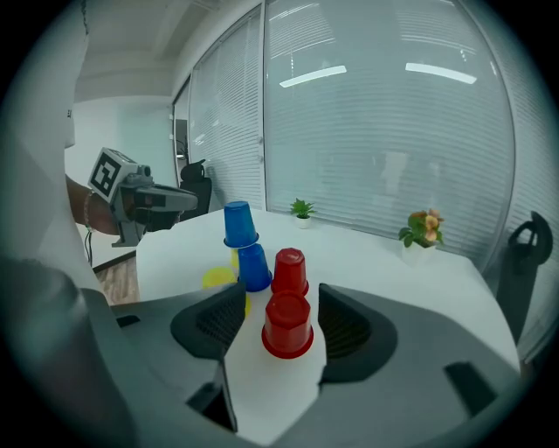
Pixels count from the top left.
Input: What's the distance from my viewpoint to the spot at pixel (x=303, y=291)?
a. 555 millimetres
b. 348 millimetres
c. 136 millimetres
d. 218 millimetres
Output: d
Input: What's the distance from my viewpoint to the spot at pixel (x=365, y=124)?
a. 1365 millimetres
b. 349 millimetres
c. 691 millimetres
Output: b
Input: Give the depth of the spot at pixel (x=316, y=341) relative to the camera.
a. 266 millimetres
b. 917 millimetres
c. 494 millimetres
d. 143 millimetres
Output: d
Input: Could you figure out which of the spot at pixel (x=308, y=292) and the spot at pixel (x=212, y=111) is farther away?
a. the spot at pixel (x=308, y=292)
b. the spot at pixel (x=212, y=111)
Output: b
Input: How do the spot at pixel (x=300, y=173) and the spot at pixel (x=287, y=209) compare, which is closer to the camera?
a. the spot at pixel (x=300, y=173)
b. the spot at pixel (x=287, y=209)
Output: a
